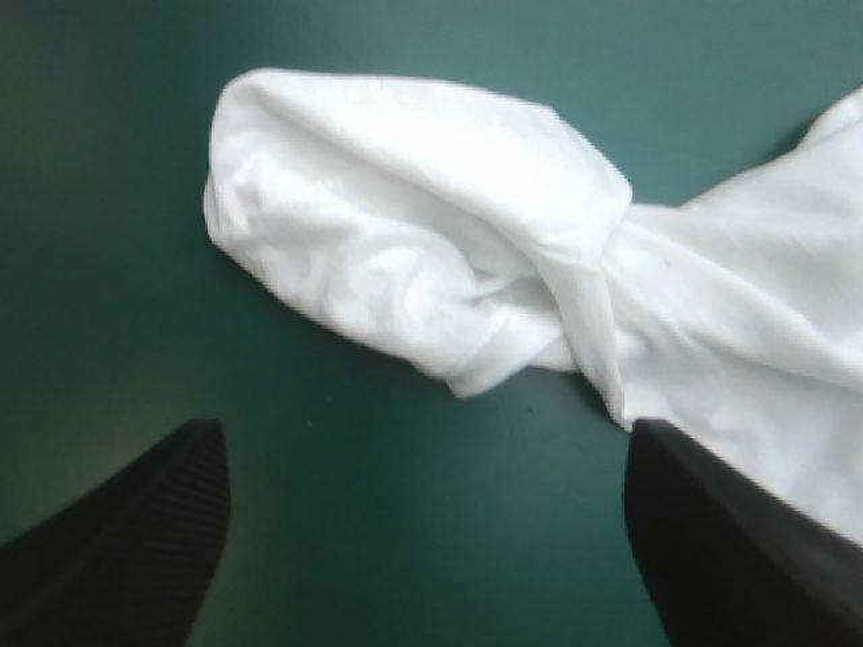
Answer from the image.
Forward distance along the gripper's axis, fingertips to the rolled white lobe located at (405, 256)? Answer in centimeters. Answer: Around 17.1 centimeters forward.
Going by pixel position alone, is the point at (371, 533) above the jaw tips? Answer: No.
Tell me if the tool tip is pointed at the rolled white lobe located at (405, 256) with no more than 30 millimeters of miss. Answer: yes
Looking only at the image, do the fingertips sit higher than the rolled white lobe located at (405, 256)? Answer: No.
